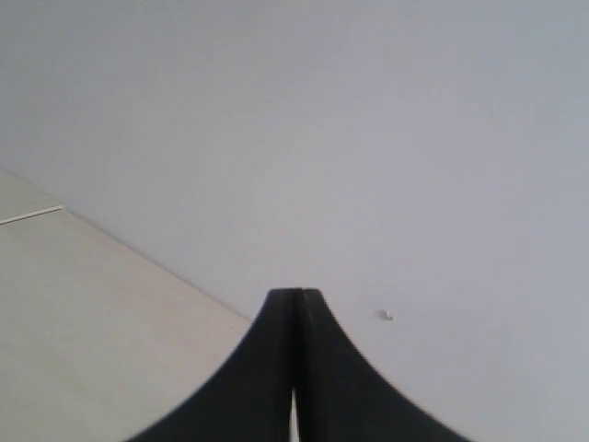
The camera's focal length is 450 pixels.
The point at (555, 206) and the point at (130, 380): distance? Give it in cm. Number only.
55.8
For this image, determine the depth of the point at (555, 206). Give it in cm. Number only.
60.4
does the camera sit more than 200 cm from the point at (480, 323)
No
